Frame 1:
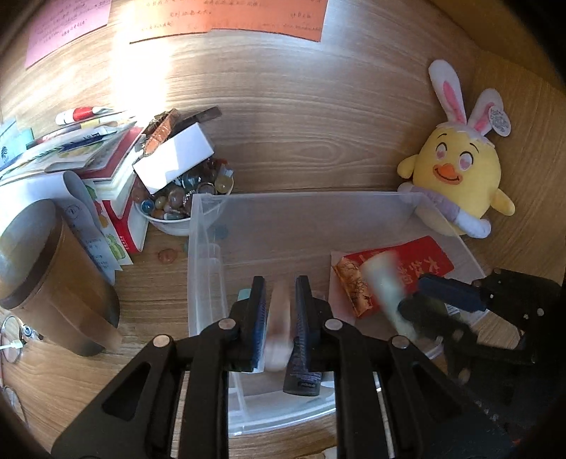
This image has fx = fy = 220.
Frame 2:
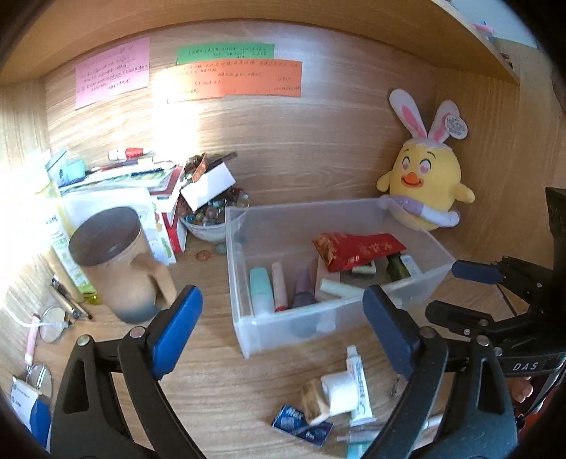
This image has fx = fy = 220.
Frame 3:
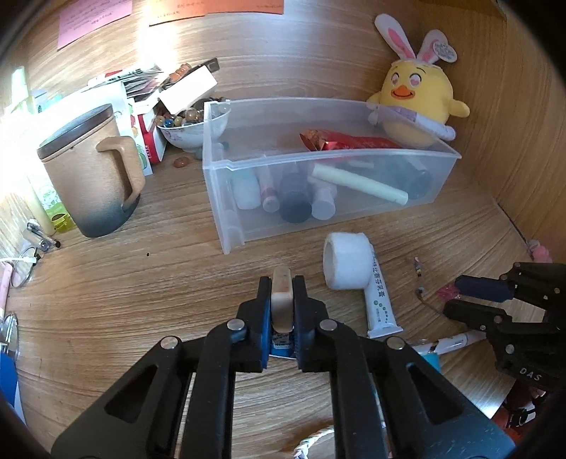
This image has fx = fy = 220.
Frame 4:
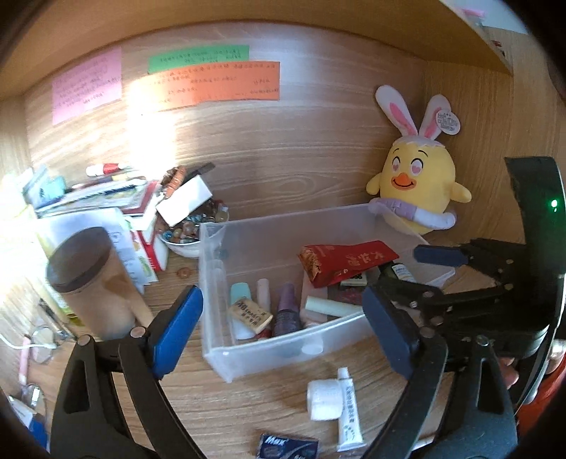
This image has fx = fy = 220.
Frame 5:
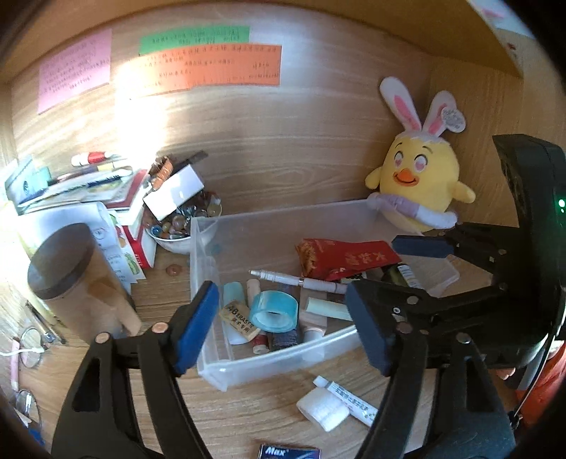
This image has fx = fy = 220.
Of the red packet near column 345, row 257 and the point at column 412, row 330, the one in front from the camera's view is the point at column 412, row 330.
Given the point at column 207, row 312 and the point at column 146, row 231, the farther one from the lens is the point at column 146, row 231.
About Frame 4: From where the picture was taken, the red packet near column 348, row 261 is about 25.8 cm away.
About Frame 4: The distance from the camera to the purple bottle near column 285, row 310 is 20.9 cm.
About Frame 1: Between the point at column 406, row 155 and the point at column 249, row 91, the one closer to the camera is the point at column 249, row 91.
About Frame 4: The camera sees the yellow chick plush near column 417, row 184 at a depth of 29.5 cm.
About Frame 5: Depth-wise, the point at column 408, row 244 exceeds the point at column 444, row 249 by 2.7 cm.
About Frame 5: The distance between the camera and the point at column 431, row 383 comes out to 14.5 cm.
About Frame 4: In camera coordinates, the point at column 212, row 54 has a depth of 21.9 cm.
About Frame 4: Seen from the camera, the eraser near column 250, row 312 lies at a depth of 20.2 cm.
